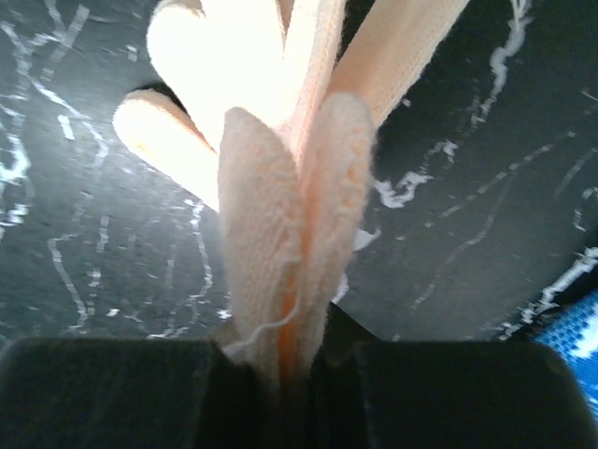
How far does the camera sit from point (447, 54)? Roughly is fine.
about 14 cm
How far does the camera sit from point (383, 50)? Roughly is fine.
about 11 cm
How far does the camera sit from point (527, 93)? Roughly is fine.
about 14 cm
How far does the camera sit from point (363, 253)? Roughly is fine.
about 19 cm
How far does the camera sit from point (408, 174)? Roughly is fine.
about 16 cm
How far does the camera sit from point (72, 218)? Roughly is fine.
about 19 cm
